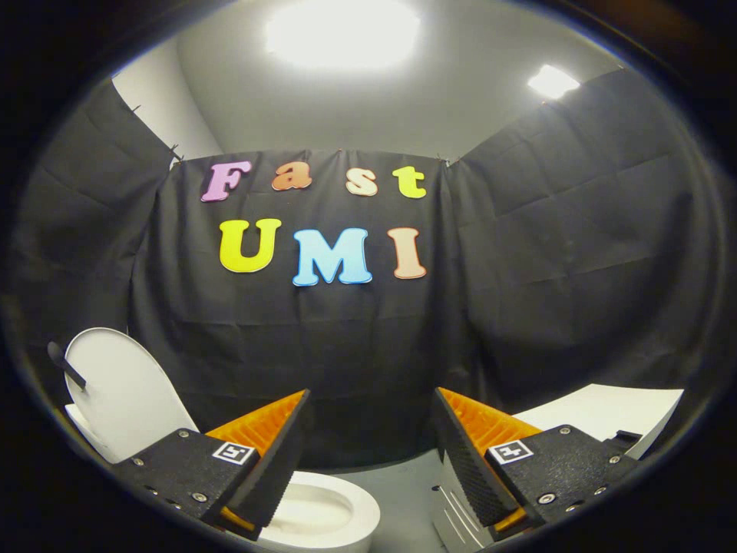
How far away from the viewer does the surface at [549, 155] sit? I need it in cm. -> It's roughly 78 cm from the lens.
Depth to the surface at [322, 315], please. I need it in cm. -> It's about 102 cm away.
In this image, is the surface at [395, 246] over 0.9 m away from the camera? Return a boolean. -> True
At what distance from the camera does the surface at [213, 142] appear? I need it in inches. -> Estimated at 73 in.
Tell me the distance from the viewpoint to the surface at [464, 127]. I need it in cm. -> 174 cm or so.
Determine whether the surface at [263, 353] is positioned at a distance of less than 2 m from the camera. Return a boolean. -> True
